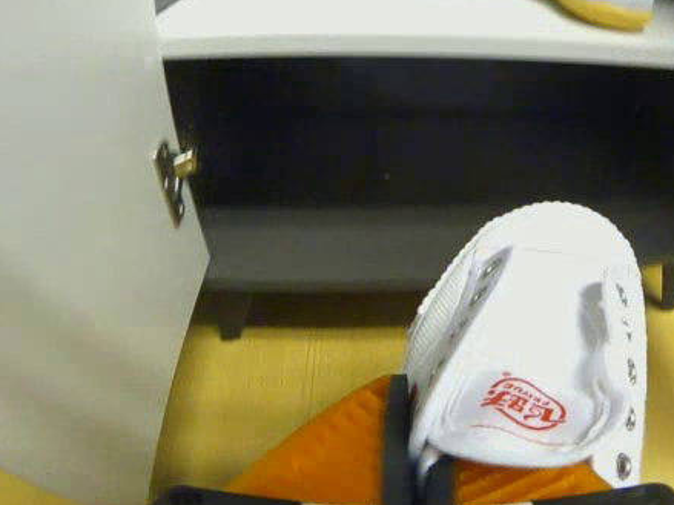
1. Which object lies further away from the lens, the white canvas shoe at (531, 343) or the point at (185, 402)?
The point at (185, 402).
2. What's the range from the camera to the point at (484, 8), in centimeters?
28.9 cm.
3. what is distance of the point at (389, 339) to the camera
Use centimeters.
46.6 cm.
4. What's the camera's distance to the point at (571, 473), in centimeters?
8.9 cm.
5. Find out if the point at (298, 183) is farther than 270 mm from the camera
Yes.
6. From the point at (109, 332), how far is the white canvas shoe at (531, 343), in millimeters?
201 mm.
